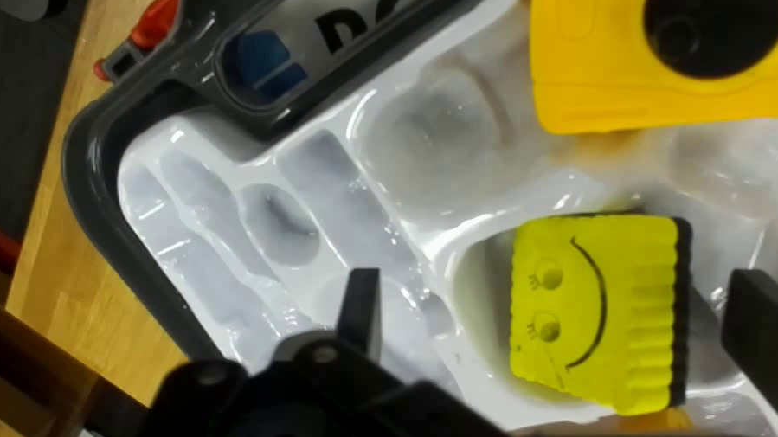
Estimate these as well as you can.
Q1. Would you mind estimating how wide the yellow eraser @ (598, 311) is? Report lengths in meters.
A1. 0.049 meters

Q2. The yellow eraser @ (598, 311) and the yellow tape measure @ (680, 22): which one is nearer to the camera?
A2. the yellow tape measure

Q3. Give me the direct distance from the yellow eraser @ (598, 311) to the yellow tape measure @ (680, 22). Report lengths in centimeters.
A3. 7.1 centimeters

